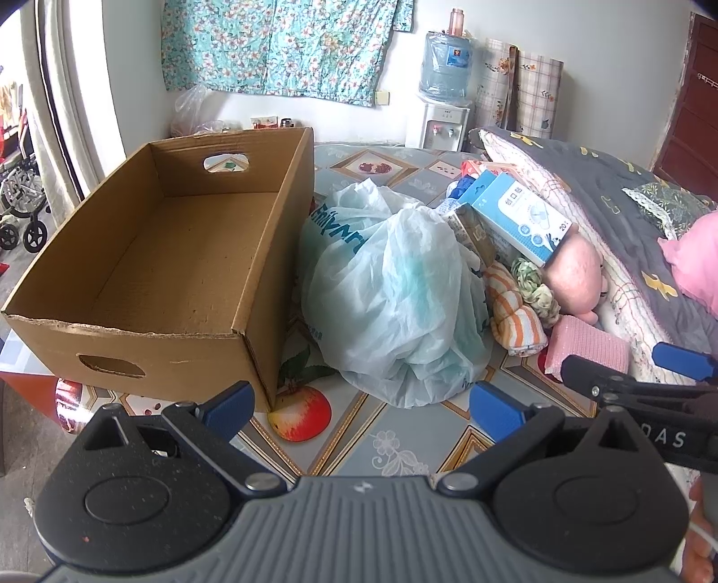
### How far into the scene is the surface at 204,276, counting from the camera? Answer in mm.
I'd estimate 380 millimeters.

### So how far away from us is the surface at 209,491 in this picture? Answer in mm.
I'd say 54 millimeters.

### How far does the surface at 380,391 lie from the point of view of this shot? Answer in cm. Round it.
The camera is 29 centimeters from the surface at 380,391.

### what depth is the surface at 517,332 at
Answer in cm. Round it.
32 centimeters, roughly.

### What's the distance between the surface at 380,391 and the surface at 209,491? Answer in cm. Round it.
25 centimeters

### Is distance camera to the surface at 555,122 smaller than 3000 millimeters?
yep

